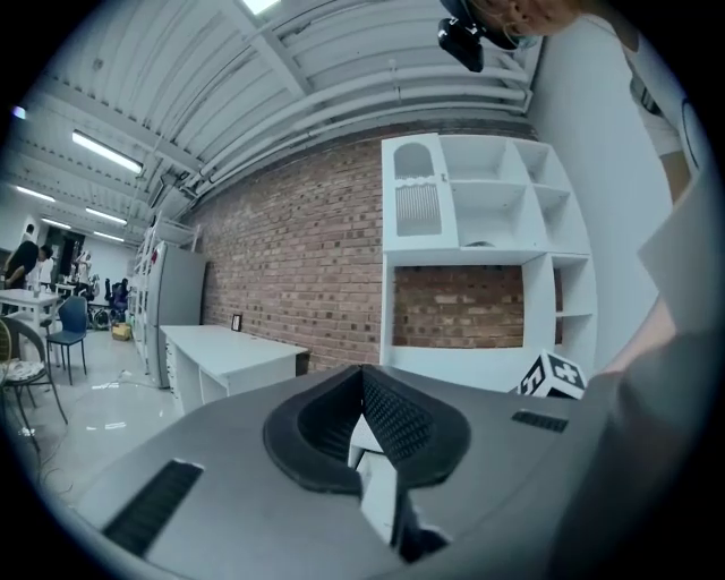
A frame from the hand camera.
<question>depth from camera for the spot at x=224, y=295
1: 6328 mm 2: 3050 mm 3: 13130 mm 4: 1470 mm</question>
<answer>4: 1470 mm</answer>
<question>depth from camera for the spot at x=472, y=383
1: 1536 mm 2: 329 mm 3: 711 mm</question>
<answer>3: 711 mm</answer>
<question>depth from camera for the spot at x=392, y=136
1: 642 mm 2: 366 mm 3: 209 mm 4: 1126 mm</question>
<answer>4: 1126 mm</answer>
